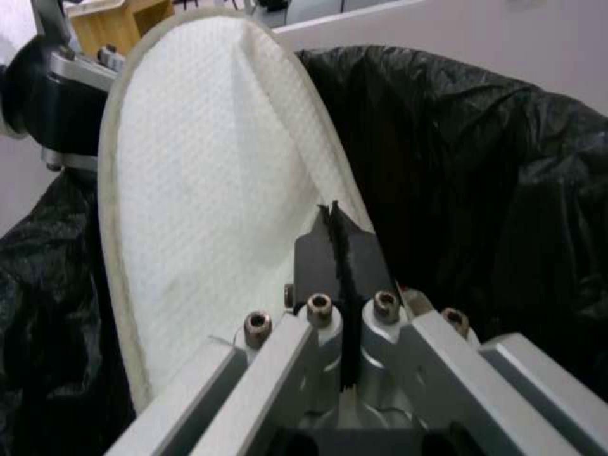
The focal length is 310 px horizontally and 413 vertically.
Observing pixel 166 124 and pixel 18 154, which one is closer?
pixel 166 124

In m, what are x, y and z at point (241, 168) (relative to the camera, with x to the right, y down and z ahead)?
(-0.028, -0.020, 0.139)

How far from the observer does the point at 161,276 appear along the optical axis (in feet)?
0.411

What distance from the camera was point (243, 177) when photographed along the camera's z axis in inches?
5.44

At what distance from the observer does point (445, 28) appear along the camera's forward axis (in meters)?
0.382

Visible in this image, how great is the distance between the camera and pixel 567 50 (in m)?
0.392

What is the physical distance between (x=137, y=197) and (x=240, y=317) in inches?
2.31

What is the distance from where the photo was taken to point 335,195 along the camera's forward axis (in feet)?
0.468

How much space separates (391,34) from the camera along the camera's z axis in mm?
386

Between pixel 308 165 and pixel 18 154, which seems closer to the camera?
pixel 308 165

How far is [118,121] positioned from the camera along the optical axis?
0.137m

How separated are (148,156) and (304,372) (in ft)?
0.337

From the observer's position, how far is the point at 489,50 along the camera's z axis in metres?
0.393

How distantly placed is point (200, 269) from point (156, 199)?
0.100 ft

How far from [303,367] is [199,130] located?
0.101 meters

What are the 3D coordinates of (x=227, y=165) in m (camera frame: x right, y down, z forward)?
(-0.035, -0.021, 0.139)
